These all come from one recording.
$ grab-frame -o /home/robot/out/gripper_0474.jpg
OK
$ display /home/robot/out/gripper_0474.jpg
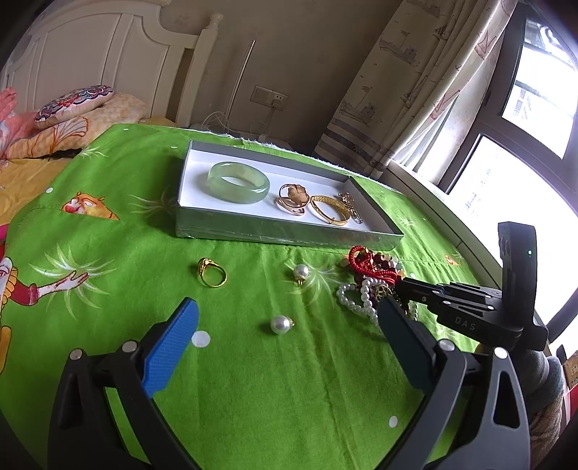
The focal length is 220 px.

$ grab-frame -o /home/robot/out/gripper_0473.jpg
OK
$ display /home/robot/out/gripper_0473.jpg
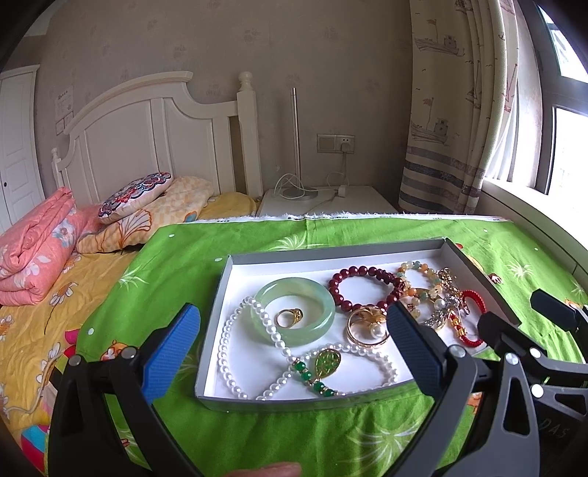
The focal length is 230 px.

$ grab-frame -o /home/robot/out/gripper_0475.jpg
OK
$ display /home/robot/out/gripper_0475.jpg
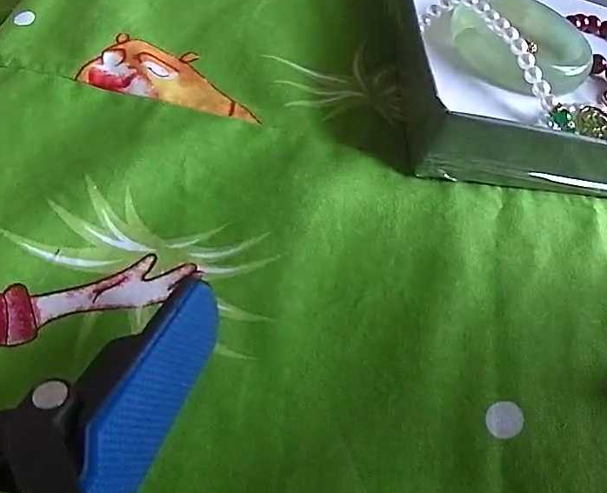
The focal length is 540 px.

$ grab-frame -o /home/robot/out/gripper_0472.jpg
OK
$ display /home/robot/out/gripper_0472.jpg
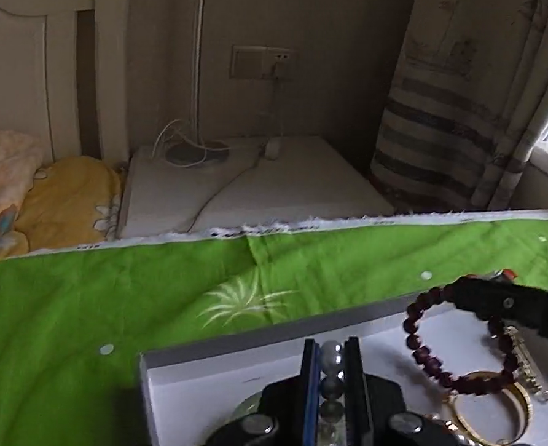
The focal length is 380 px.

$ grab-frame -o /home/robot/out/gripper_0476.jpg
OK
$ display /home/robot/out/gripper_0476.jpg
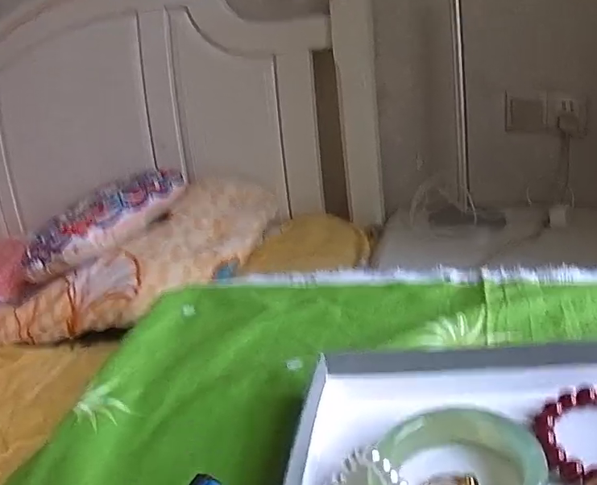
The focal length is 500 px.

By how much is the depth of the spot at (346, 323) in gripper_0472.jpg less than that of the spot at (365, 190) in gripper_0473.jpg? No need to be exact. 73 cm.
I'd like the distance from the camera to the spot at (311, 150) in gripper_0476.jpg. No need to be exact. About 105 cm.
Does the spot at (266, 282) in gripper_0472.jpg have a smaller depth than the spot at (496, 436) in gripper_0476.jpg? No.
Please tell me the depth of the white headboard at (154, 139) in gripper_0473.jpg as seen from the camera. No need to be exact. About 88 cm.
